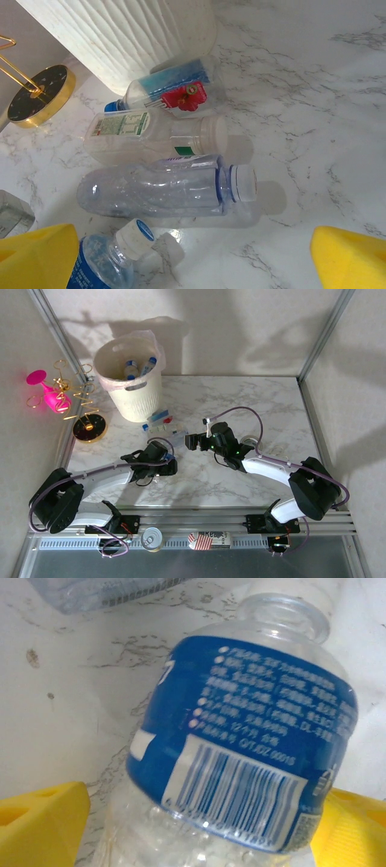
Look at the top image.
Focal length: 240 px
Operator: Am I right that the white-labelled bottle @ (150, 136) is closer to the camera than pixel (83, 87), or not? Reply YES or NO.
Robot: YES
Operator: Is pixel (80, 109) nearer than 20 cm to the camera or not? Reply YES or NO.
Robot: NO
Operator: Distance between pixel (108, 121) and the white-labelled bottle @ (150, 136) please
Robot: 63 mm
